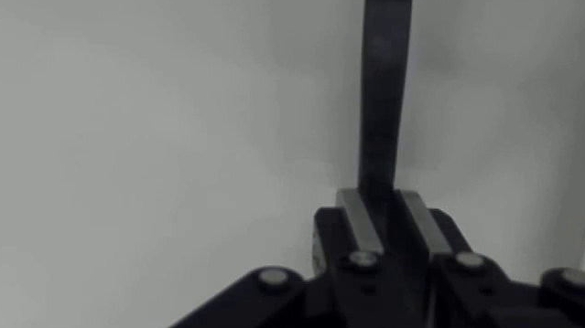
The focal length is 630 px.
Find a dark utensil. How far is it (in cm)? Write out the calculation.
Position in the image: (390, 12)
Edges: (363, 24), (410, 27)
Span in the image = √((410 - 363)² + (27 - 24)²) = 47 px
True span ≈ 1.1 cm
Distance = focal length × true span / span in the image = 630 × 1.1 / 47 = 14.7 cm
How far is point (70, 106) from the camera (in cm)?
18.5
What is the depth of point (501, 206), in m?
0.181
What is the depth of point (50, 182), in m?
0.190
